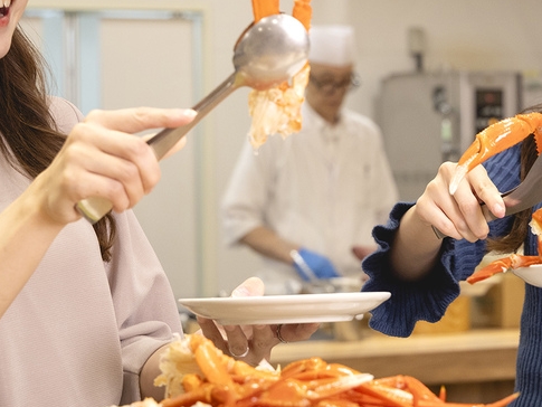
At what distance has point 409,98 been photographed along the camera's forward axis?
243 inches

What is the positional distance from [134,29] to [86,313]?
441 centimetres

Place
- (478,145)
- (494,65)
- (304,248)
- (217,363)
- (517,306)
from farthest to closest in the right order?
(494,65) → (304,248) → (517,306) → (478,145) → (217,363)

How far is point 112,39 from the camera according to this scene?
18.8ft

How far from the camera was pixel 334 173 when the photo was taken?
5.67 m

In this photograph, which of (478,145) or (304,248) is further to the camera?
(304,248)

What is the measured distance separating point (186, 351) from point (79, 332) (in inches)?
18.8

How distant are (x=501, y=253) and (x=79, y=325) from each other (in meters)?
0.77

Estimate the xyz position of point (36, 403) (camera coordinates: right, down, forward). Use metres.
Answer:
(-0.27, 0.23, 1.44)

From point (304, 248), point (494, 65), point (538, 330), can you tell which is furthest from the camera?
point (494, 65)

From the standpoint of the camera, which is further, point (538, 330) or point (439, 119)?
point (439, 119)

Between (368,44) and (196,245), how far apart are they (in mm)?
1392

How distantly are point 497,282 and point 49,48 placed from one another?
259cm

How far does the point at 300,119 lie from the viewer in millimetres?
1287

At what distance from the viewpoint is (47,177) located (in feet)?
3.55

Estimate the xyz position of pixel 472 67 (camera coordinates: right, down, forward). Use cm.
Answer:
(107, -72, 651)

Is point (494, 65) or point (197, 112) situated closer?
point (197, 112)

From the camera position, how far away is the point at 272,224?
5.50 meters

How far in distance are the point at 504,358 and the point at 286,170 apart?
221 centimetres

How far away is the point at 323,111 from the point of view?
5537 millimetres

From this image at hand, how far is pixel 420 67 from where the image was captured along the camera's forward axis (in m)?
6.37

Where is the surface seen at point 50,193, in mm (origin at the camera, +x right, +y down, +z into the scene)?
(-189, -9, 1076)

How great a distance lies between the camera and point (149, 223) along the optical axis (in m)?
5.81
